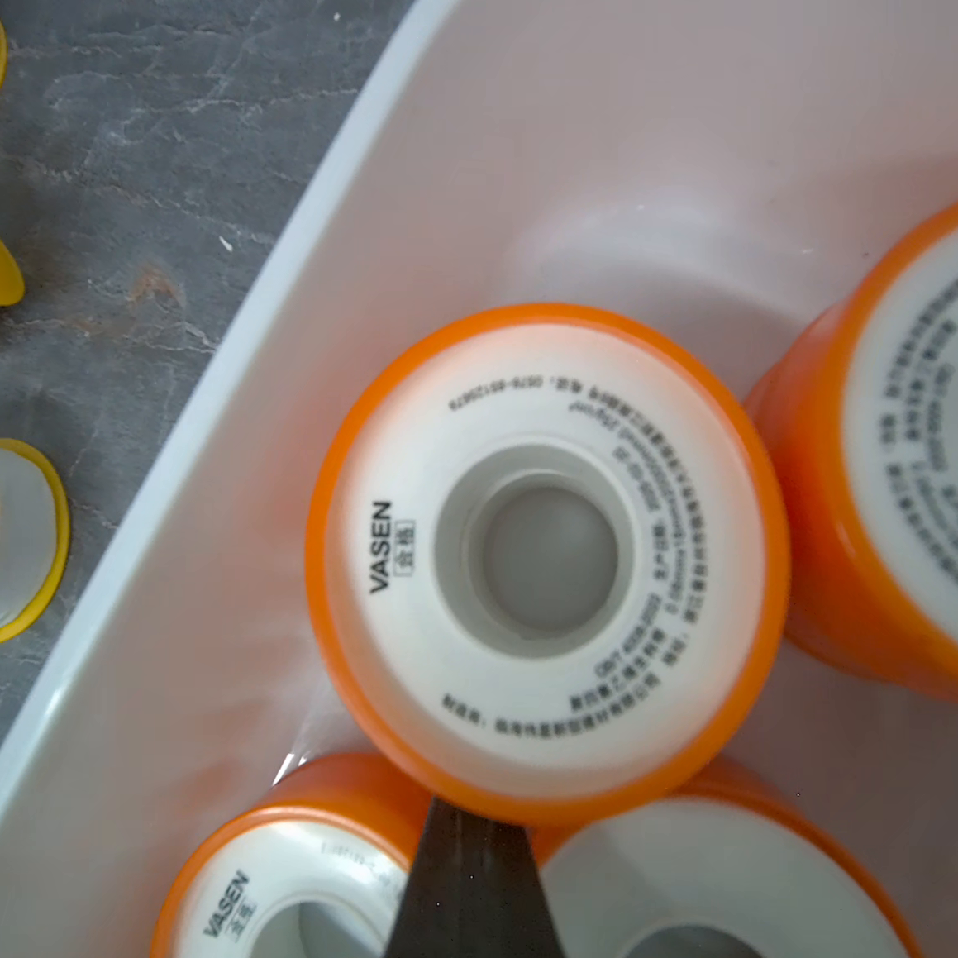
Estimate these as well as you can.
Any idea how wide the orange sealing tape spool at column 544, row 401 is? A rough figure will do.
7cm
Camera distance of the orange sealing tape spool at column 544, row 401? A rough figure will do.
9cm
